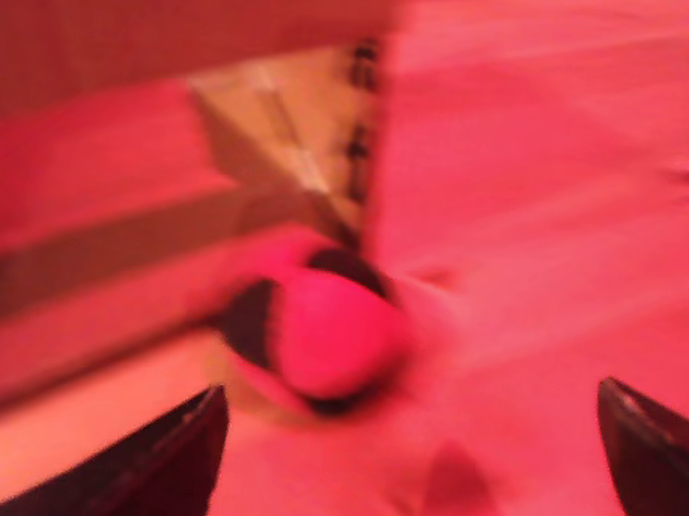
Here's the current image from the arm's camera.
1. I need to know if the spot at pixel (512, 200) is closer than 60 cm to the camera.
yes
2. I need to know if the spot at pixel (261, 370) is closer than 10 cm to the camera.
no
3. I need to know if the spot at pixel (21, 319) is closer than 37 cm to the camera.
yes
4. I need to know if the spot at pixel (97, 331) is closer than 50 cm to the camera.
yes
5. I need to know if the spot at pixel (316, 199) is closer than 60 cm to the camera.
yes
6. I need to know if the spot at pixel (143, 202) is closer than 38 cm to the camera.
yes
